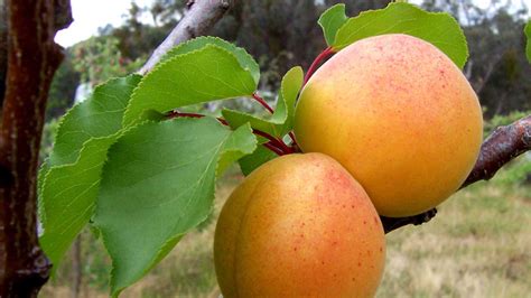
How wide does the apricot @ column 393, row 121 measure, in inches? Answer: 2.0 inches
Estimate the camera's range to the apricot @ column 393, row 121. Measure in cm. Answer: 29.0 centimetres
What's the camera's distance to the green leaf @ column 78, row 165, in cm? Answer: 28.2 centimetres
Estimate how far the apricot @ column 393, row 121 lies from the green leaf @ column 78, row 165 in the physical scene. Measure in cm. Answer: 8.6 centimetres
